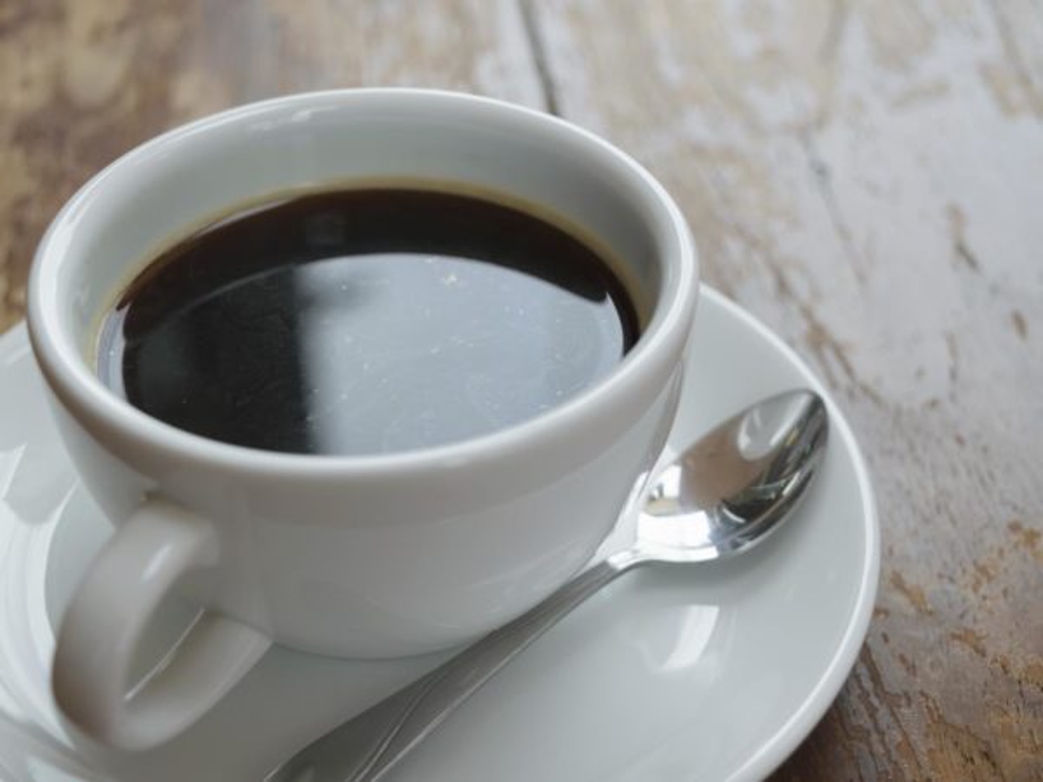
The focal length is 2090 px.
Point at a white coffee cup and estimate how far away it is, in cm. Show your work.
Position in the image: (336, 508)
Opposite edges: (54, 669), (628, 159)
Span in pixels = sqrt((628 - 54)**2 + (669 - 159)**2) = 768 px
Real span ~ 10.7 cm
Distance from the camera = focal length * real span / span in pixels = 2090 * 10.7 / 768 = 29.1 cm
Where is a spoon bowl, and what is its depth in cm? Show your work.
Position in the image: (734, 482)
Opposite edges: (642, 558), (824, 407)
Span in pixels = sqrt((824 - 642)**2 + (558 - 407)**2) = 236 px
Real span ~ 3.9 cm
Distance from the camera = focal length * real span / span in pixels = 2090 * 3.9 / 236 = 34.5 cm
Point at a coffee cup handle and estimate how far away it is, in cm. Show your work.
Position in the image: (124, 628)
Opposite edges: (122, 748), (172, 503)
Span in pixels = sqrt((172 - 122)**2 + (748 - 503)**2) = 250 px
Real span ~ 3.2 cm
Distance from the camera = focal length * real span / span in pixels = 2090 * 3.2 / 250 = 26.8 cm
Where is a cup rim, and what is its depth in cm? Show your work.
Position in the image: (397, 463)
Opposite edges: (32, 343), (694, 291)
Span in pixels = sqrt((694 - 32)**2 + (343 - 291)**2) = 664 px
Real span ~ 9.1 cm
Distance from the camera = focal length * real span / span in pixels = 2090 * 9.1 / 664 = 28.6 cm
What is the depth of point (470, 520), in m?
0.28
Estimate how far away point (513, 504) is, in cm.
28.2
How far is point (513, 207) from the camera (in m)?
0.35
